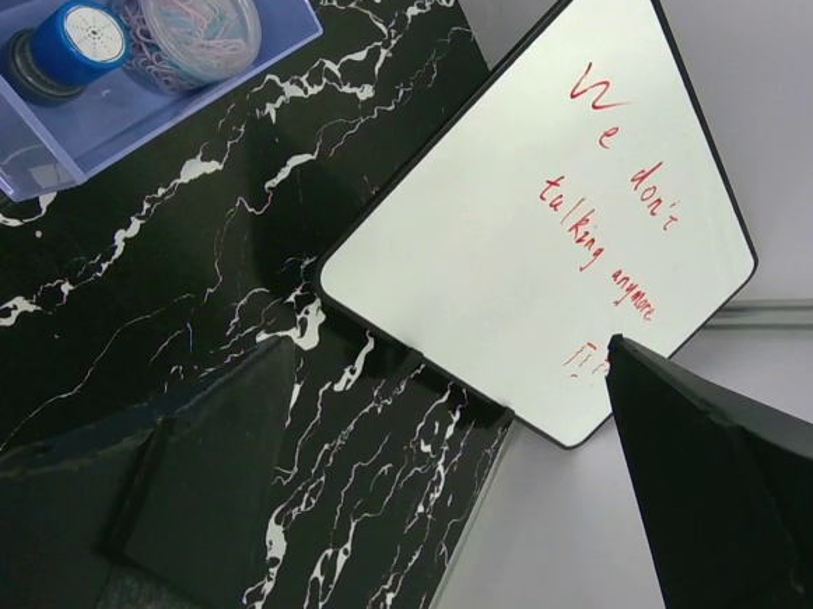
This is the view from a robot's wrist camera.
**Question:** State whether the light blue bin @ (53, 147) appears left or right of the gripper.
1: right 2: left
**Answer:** 2

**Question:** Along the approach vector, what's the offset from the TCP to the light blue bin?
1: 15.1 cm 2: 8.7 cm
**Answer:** 2

